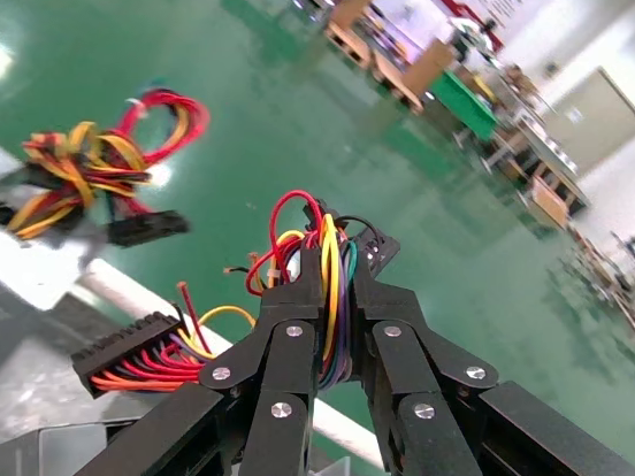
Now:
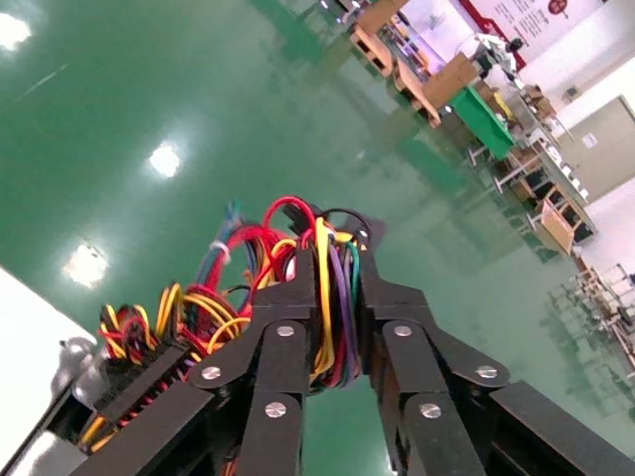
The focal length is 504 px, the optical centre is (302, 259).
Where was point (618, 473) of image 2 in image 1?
on the gripper
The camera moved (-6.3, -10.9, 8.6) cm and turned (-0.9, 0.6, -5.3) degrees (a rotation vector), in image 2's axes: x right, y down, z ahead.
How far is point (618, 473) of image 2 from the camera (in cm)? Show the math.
In image 1: it moves with the camera, so can't triangulate
Depth by eye ≈ 7.5 cm
